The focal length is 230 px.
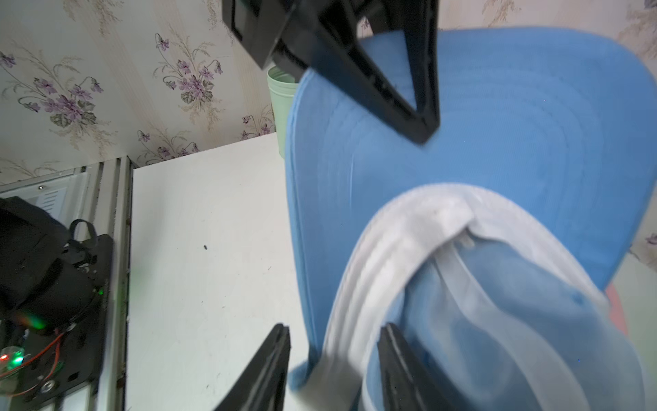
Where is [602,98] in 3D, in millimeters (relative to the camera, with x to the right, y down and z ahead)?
(121, -44, 102)

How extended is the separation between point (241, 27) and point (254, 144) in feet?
1.532

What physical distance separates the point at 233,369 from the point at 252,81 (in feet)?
1.721

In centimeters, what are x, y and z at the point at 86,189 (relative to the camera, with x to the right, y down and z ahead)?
(-45.6, -2.5, 42.8)

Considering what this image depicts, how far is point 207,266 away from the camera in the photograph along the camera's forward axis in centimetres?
34.0

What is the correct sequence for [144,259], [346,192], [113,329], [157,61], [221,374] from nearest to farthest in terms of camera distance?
[346,192] < [221,374] < [113,329] < [144,259] < [157,61]

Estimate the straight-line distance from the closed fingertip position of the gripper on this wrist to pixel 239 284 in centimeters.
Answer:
26.9

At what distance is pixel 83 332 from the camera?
0.272 metres

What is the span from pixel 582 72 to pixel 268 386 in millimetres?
174

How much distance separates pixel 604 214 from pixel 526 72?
0.071 meters

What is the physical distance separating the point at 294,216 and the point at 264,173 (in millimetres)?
415

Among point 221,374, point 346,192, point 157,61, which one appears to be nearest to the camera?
point 346,192

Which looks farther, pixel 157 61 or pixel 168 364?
pixel 157 61

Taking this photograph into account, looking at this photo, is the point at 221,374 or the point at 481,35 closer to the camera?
the point at 481,35

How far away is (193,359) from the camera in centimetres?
26.6

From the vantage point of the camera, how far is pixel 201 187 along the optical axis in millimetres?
448

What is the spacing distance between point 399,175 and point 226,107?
1.795ft

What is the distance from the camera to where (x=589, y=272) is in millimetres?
107

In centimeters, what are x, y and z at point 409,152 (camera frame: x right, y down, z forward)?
(4.0, -2.5, 11.9)

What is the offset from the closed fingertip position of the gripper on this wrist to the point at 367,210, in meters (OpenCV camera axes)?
(0.017, -0.048, 0.018)

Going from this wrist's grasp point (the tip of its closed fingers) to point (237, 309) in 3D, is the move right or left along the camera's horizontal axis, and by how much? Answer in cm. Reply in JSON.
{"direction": "left", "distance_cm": 12.2}

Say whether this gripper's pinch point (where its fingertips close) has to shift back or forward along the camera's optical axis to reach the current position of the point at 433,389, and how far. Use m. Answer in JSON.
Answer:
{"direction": "back", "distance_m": 0.037}

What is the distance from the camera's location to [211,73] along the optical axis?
0.490m

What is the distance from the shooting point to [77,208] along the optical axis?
0.397 m

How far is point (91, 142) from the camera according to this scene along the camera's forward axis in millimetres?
459

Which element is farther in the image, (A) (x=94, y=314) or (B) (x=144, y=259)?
(B) (x=144, y=259)

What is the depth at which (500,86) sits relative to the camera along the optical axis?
4.47 inches
